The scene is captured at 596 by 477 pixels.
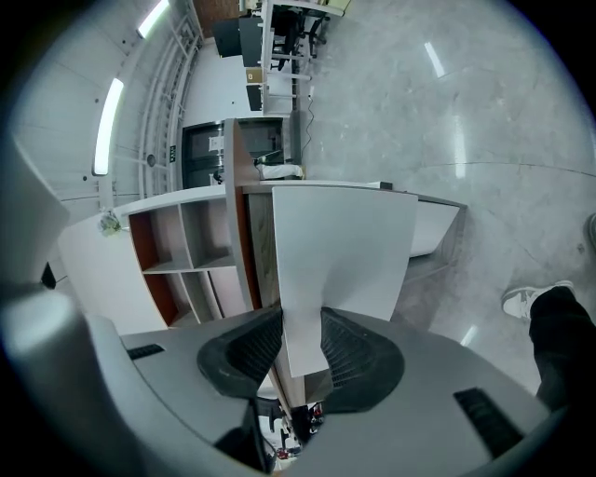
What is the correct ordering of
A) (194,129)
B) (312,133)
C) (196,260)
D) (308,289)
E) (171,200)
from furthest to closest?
(194,129)
(312,133)
(196,260)
(171,200)
(308,289)

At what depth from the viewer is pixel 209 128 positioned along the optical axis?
2.403m

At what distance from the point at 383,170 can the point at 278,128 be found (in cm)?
321.3

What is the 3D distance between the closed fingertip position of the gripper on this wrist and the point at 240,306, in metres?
0.706

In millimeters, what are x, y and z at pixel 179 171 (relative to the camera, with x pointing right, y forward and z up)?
(-2767, 2418, 1573)

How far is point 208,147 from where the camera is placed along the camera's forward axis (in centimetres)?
254.8

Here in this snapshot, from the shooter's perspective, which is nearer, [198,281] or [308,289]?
[308,289]

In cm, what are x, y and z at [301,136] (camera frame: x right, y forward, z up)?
(1.4, 215.4, 185.1)

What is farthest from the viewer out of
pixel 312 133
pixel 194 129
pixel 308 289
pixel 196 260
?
pixel 194 129

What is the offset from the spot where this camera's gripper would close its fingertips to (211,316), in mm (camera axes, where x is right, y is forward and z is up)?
(-475, 528, -358)

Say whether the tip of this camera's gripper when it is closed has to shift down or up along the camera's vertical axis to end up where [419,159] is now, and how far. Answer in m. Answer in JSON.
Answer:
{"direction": "up", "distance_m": 0.433}

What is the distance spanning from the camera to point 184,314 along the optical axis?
551 mm

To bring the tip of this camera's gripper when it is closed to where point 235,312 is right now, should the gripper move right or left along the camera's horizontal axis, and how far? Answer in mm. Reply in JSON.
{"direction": "left", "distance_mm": 347}

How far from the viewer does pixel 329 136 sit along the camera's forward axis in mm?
1274

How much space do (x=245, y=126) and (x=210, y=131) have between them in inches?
32.64

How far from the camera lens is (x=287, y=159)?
2.881 metres

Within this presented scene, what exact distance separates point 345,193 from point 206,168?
3768 mm

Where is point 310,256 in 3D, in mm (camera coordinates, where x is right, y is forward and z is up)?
(7, 102, -12)

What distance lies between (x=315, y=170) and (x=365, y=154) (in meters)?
0.952

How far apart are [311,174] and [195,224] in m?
1.684

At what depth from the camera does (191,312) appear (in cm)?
57.2

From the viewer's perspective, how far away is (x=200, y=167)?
2.630 meters

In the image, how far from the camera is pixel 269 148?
9.543 feet

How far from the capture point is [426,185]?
0.479 metres

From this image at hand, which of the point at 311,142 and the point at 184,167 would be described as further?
the point at 184,167

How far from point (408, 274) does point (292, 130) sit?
337.7 cm

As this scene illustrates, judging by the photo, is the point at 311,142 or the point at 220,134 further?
the point at 220,134
